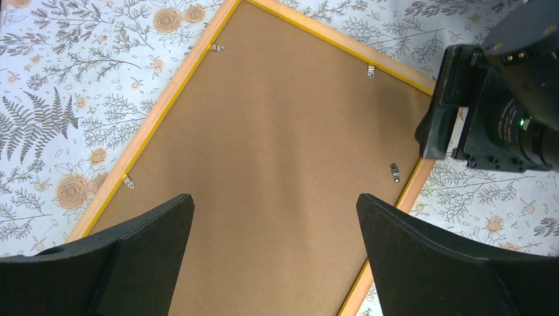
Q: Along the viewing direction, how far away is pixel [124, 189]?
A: 14 in.
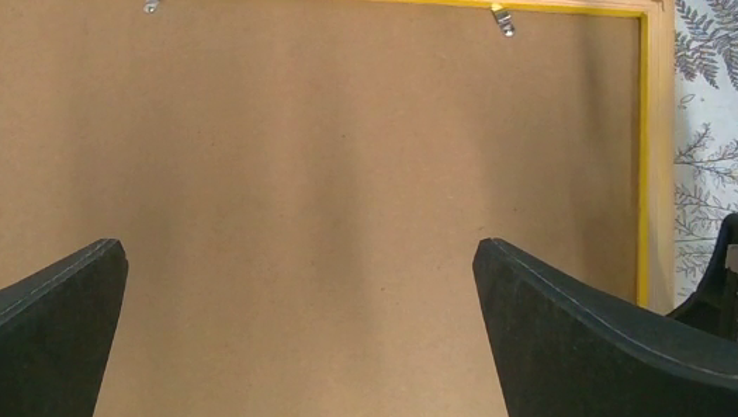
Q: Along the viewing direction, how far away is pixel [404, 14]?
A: 14 in.
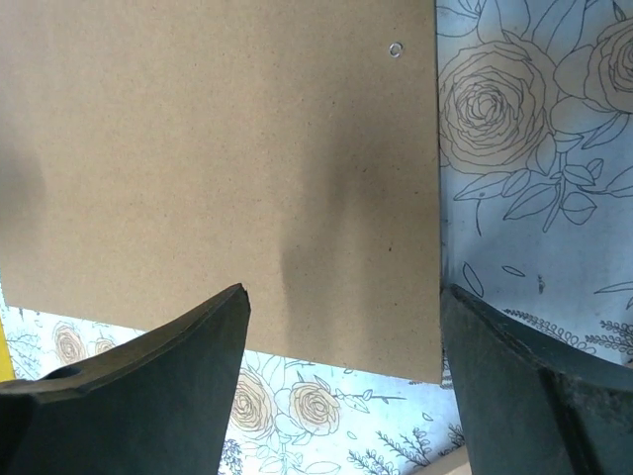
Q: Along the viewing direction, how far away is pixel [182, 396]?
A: 4 in.
